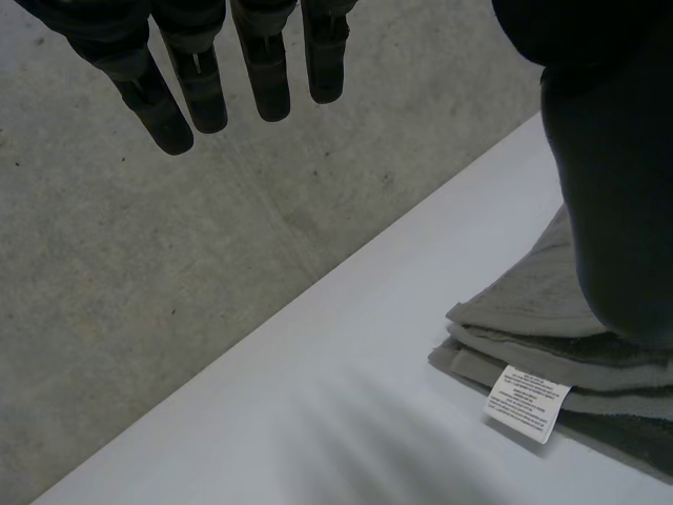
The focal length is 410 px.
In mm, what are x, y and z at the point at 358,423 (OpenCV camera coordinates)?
(16, 134, 330)

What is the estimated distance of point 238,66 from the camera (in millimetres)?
627

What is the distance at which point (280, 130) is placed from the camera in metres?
0.66

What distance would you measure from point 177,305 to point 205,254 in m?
0.09

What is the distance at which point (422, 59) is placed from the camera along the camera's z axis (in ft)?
2.49

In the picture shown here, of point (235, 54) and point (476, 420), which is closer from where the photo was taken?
point (476, 420)

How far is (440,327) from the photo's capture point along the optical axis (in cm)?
38.8

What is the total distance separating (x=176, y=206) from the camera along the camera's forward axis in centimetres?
60.5

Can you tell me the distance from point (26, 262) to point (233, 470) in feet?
1.33

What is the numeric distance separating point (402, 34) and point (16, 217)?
66.9 centimetres

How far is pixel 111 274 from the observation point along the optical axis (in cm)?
57.7

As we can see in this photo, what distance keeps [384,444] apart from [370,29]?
0.67 metres

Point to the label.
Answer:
(526, 402)

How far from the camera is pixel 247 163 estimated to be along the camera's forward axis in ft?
2.11

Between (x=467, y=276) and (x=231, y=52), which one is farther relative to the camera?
(x=231, y=52)

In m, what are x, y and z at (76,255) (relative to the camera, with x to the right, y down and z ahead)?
(-0.356, -0.001, 0.558)

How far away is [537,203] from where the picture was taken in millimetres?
512

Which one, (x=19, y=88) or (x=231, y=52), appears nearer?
(x=19, y=88)
